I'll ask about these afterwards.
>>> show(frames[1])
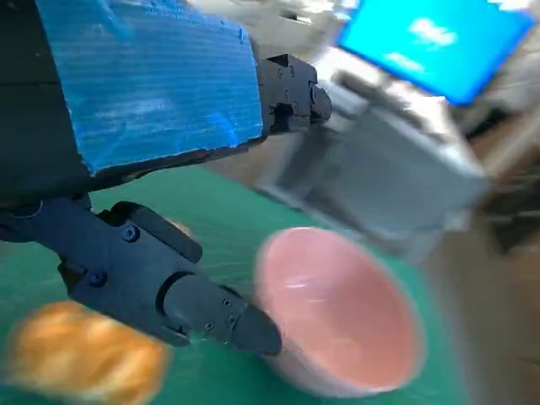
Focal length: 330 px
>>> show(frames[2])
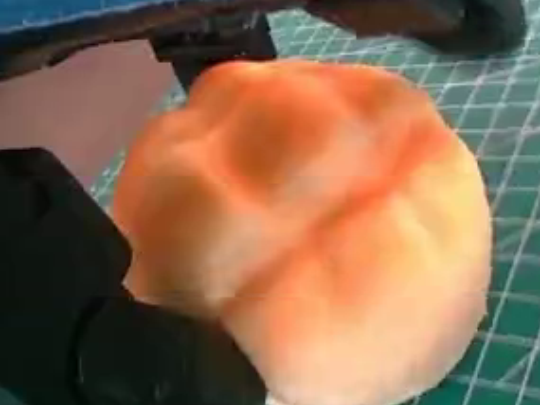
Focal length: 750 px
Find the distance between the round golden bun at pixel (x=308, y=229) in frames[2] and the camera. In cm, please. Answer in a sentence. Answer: The round golden bun at pixel (x=308, y=229) in frames[2] sits about 13.4cm away.
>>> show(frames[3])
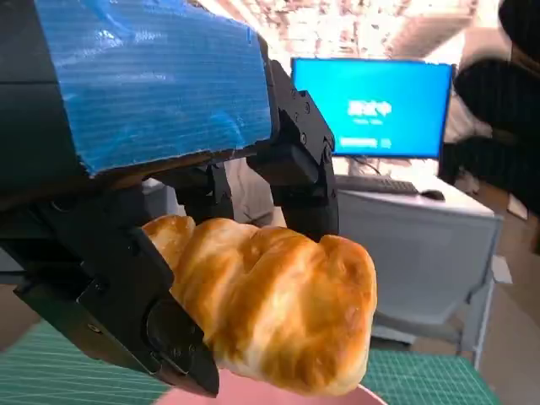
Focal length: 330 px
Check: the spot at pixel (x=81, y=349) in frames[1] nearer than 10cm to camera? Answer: No.
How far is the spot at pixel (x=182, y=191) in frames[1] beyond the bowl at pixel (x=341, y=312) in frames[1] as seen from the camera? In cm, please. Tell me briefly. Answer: 8.6cm, approximately.
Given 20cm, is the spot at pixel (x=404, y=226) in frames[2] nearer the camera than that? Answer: Yes.
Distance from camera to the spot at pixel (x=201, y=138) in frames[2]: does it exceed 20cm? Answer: No.
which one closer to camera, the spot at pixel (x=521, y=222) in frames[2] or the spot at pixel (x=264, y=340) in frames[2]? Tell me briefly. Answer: Going with the spot at pixel (x=264, y=340) in frames[2].
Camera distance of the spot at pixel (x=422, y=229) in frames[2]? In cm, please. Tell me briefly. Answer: 13.2cm.
